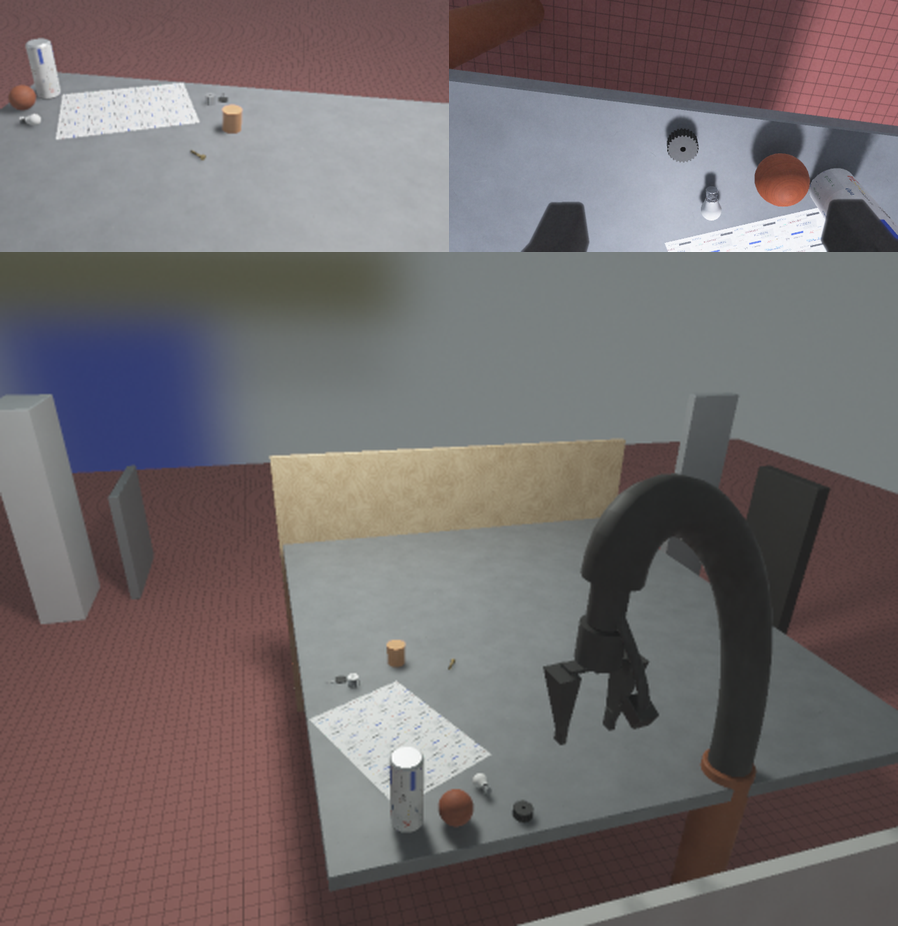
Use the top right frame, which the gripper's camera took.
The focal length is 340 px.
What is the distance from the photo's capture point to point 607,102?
346 mm

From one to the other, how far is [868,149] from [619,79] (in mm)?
770

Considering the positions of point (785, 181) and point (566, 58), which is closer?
point (785, 181)

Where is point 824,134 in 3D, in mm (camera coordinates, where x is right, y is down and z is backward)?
(167, 10, -371)

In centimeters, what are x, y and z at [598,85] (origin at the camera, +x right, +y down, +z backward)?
(-23.2, -12.6, -102.9)

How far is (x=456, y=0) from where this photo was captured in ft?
2.986

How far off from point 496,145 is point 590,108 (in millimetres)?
114

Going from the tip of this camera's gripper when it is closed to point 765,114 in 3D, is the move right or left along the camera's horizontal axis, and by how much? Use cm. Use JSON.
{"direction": "right", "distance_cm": 9.3}

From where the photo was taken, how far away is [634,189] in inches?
15.57

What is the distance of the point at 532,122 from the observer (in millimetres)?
352

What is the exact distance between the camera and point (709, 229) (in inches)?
16.79

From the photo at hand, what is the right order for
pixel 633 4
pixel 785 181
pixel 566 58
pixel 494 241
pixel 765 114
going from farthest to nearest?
pixel 566 58 > pixel 633 4 > pixel 494 241 > pixel 765 114 > pixel 785 181

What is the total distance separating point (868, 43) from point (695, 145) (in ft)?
2.941

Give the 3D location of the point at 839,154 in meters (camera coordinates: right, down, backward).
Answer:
(0.190, 0.032, -0.383)

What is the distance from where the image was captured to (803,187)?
0.337 m

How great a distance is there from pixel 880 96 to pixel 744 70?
18.04 inches

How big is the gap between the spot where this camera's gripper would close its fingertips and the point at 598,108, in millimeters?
270

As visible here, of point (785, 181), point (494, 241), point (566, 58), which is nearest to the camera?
point (785, 181)

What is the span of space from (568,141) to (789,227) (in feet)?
0.962

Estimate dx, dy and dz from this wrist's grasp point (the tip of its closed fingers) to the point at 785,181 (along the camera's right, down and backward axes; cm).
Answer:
(10.2, 2.7, -23.7)

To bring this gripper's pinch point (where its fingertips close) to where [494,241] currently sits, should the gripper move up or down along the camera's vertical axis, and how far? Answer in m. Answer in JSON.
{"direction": "down", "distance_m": 0.118}

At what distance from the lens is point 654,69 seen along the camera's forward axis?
1.014 meters

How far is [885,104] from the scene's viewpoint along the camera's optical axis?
1.091 meters

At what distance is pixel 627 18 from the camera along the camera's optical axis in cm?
94.6

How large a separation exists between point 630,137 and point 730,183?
0.429 ft

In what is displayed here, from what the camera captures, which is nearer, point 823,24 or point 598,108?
point 598,108

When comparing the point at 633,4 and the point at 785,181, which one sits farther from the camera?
the point at 633,4
